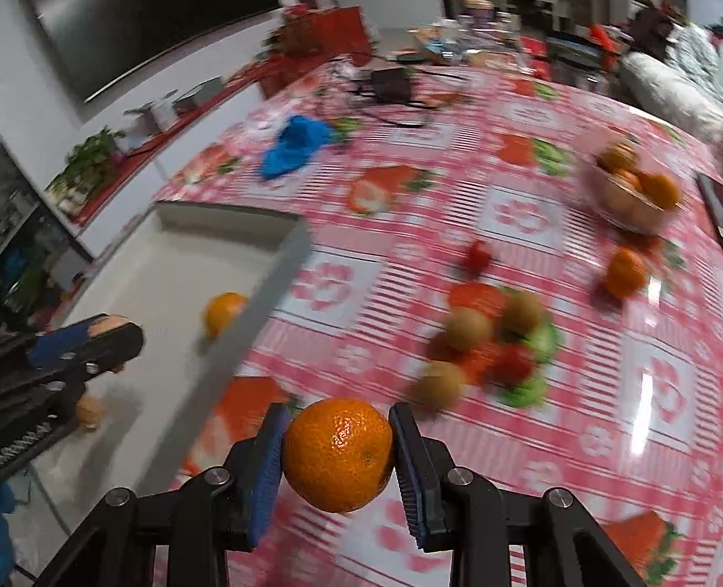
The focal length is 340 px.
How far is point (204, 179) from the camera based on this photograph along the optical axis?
382 mm

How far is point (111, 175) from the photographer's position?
1253 millimetres

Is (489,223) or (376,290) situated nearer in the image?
(376,290)

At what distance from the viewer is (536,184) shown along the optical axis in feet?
0.922

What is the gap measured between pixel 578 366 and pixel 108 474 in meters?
0.328

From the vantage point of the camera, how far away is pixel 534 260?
228mm

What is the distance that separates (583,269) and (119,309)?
40.8cm

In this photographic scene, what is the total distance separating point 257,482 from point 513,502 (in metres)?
0.065

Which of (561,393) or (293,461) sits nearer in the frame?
(293,461)

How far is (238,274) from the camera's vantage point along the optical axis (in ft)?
0.870

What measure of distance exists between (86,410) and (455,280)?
0.952ft

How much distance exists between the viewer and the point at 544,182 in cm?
28.2

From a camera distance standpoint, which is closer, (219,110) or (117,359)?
(117,359)

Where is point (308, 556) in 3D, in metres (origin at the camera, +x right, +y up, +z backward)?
(-0.025, -0.134, -0.134)

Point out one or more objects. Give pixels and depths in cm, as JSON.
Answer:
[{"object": "small brown fruit", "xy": [89, 411], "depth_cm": 18.2}, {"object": "tray", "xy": [225, 224], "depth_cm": 29.2}, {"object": "red checked tablecloth", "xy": [528, 213], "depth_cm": 25.9}, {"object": "blue cloth", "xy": [293, 144], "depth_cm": 38.1}, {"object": "mandarin", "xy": [624, 273], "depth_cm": 17.8}]

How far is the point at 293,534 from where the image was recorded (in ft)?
0.467

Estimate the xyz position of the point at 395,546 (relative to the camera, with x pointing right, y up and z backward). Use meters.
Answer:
(0.019, -0.123, -0.133)

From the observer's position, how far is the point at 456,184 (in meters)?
0.295
